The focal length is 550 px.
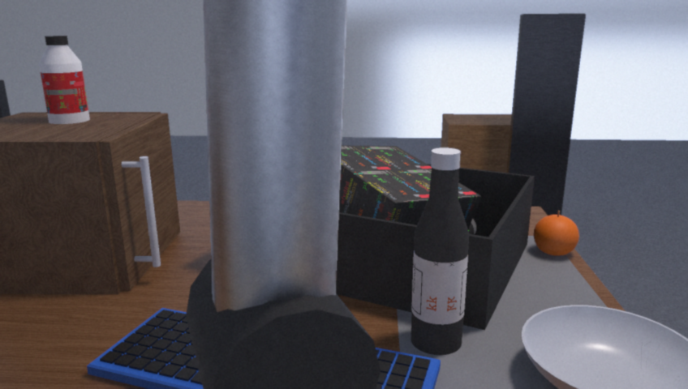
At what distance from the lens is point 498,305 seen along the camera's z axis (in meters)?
0.729

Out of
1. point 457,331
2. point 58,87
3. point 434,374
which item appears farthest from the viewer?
point 58,87

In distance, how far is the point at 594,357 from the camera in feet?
2.000

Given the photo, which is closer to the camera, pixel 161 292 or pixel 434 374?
pixel 434 374

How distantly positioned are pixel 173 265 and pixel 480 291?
1.555 feet

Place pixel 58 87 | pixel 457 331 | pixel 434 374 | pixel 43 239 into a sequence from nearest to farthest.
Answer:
pixel 434 374 → pixel 457 331 → pixel 43 239 → pixel 58 87

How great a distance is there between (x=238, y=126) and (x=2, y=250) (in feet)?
2.054

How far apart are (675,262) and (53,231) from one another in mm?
2655

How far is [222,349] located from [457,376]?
1.161 feet

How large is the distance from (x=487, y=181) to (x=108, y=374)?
2.082 feet

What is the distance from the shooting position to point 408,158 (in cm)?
90.9

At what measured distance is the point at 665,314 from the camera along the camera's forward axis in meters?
2.101

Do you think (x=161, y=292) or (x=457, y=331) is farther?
(x=161, y=292)

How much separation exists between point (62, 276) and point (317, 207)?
0.593 m

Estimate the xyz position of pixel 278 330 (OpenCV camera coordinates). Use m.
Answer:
(-0.036, 0.075, 0.304)

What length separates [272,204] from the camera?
0.990 ft

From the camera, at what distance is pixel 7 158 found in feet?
2.328

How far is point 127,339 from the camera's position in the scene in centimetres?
62.8

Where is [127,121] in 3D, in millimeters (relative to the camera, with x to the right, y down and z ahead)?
(-331, -111, 838)

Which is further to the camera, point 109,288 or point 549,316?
point 109,288

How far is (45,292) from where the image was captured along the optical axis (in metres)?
0.769

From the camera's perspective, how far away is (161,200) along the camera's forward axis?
2.923 feet

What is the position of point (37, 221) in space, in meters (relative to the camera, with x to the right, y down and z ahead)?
(-0.411, 0.036, 0.736)
